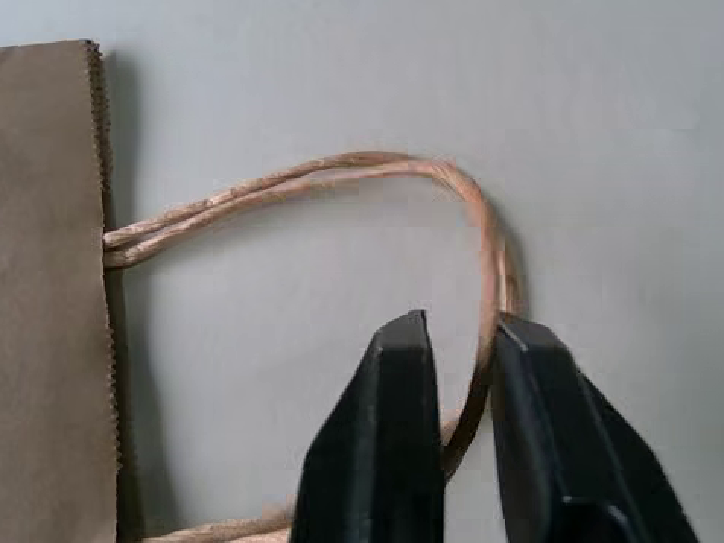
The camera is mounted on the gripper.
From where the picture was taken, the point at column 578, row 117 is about 14.0 cm away.
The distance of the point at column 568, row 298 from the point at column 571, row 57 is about 6.3 cm.
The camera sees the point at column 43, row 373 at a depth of 13.1 cm.
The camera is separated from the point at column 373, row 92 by 15.2 cm.
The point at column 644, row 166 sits 13.3 cm from the camera.
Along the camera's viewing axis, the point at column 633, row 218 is 12.8 cm out.
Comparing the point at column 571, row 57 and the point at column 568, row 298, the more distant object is the point at column 571, row 57.
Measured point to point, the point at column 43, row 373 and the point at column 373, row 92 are 10.0 cm apart.
